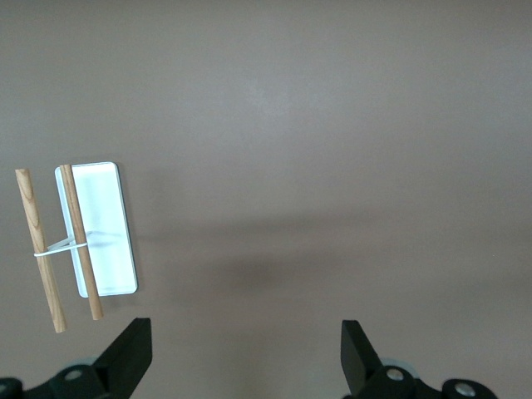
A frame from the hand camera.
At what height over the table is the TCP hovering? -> 40.7 cm
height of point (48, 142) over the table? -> 0.0 cm
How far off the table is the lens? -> 55.9 cm
